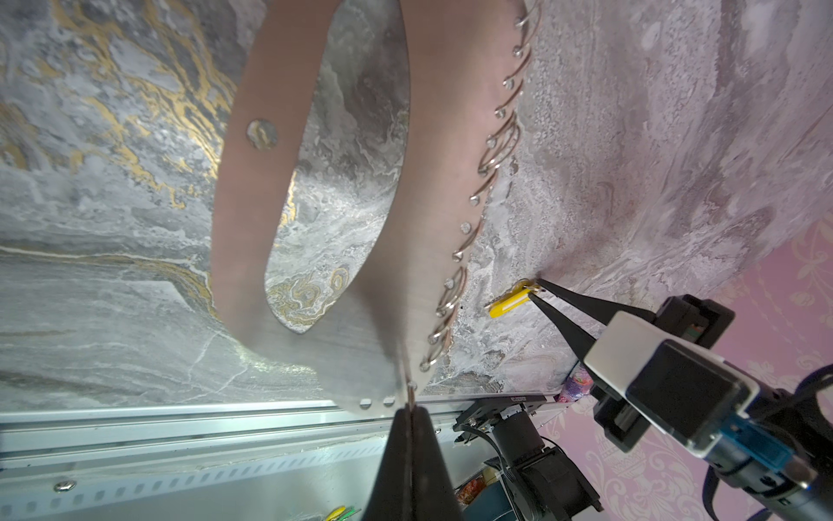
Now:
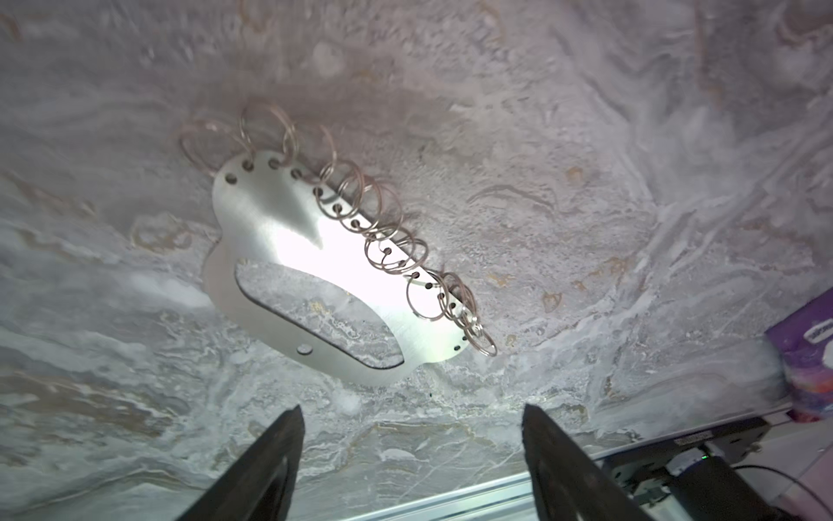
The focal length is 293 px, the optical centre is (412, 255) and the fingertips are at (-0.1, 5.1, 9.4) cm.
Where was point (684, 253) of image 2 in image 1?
[610, 280]
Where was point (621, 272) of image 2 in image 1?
[589, 276]
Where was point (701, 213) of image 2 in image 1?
[629, 263]
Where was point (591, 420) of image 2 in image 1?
[498, 367]
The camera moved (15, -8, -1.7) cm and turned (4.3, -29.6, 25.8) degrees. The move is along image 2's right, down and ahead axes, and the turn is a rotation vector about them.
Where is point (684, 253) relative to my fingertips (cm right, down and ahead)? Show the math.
Same point in image 1: (610, 280)
Lens distortion: small
With the camera's turn undone = (610, 280) rotated by (-4.3, 29.6, -25.8) degrees = (979, 115)
Disparity in x = 979 - 684 = 295 px
Pixels from centre = 979 - 412 = 567 px
Depth = (focal length * move right - pixels from centre * move ahead) / disparity = (293 * 15 - 567 * (-1.7)) / 295 = (4395 - (-963.9)) / 295 = 5358.9 / 295 = 18.2 cm
Right of the camera = (x - centre x) * depth / focal length = (684 - 412) * 18.2 / 293 = 16.9 cm
Down from the camera = (y - centre y) * depth / focal length = (253 - 255) * 18.2 / 293 = -0.1 cm
Offset = (right, down, depth) - fingertips = (16.9, -0.1, 18.2) - (-0.1, 5.1, 9.4) = (17.0, -5.2, 8.8) cm
Between the fingers? no
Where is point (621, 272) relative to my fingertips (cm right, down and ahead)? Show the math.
Same point in image 1: (589, 276)
Lens distortion: small
With the camera's turn undone = (589, 276) rotated by (-4.3, 29.6, -25.8) degrees = (913, 133)
Disparity in x = 913 - 621 = 292 px
Pixels from centre = 913 - 412 = 501 px
Depth = (focal length * move right - pixels from centre * move ahead) / disparity = (293 * 15 - 501 * (-1.7)) / 292 = (4395 - (-851.7)) / 292 = 5246.7 / 292 = 18.0 cm
Right of the camera = (x - centre x) * depth / focal length = (621 - 412) * 18.0 / 293 = 12.8 cm
Down from the camera = (y - centre y) * depth / focal length = (272 - 255) * 18.0 / 293 = 1.0 cm
Offset = (right, down, depth) - fingertips = (12.8, 1.0, 18.0) - (-0.1, 5.1, 9.4) = (12.9, -4.1, 8.6) cm
Between the fingers? no
